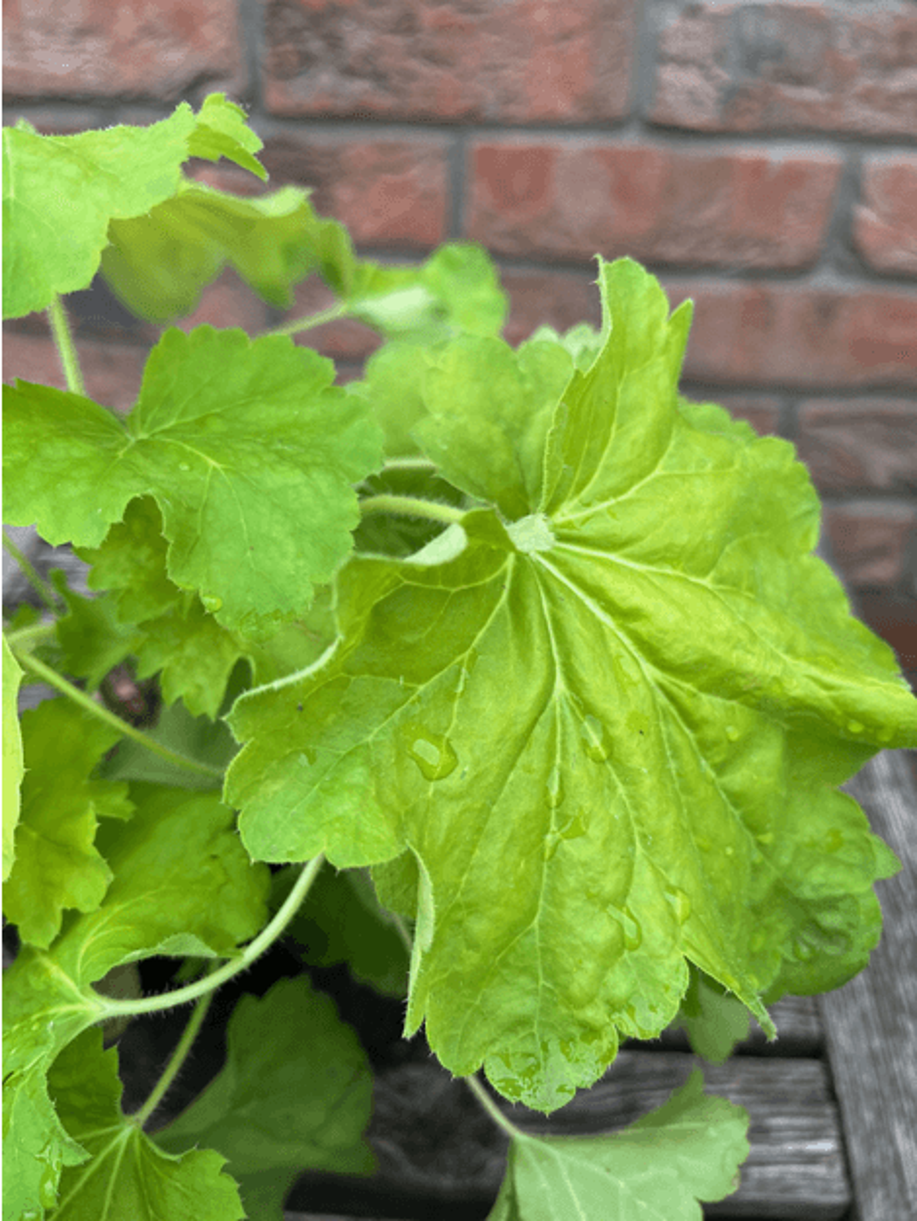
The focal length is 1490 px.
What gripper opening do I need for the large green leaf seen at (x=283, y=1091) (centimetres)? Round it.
6
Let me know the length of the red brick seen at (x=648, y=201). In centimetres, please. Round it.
19
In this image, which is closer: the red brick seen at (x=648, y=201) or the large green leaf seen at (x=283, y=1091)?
large green leaf
